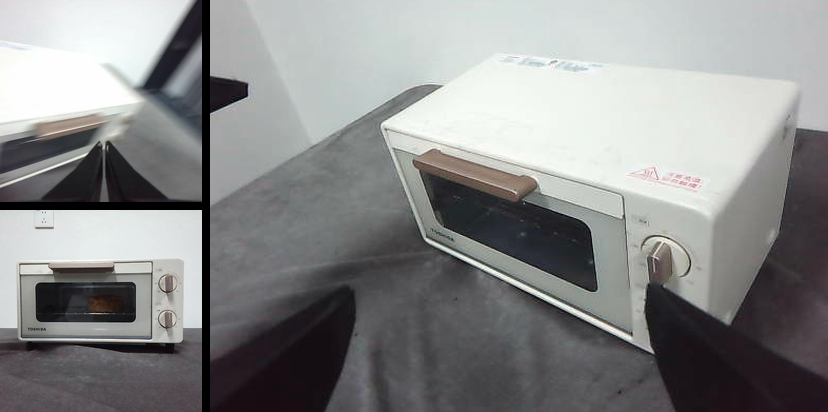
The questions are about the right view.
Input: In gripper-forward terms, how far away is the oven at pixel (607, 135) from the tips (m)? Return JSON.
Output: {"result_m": 0.283}
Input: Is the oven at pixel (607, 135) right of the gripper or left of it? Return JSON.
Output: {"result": "right"}
